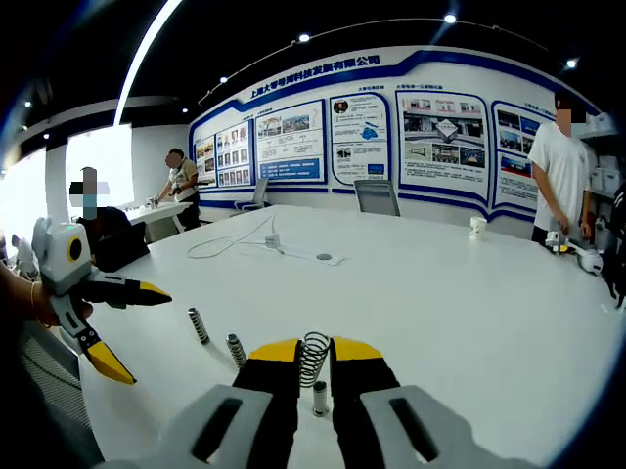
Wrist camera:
| distance camera to pixel (190, 303) | 0.33 m |
| pixel (248, 185) camera range | 3.11 m |
| estimated 3D distance, pixel (459, 157) to pixel (190, 303) | 2.19 m |
| farther object (pixel (380, 195) | pixel (186, 169)) | Pixel (186, 169) |
| pixel (459, 157) depth | 1.50 m |
| sensor-to-pixel (390, 253) distance | 0.53 m |
| pixel (165, 216) observed depth | 1.76 m |
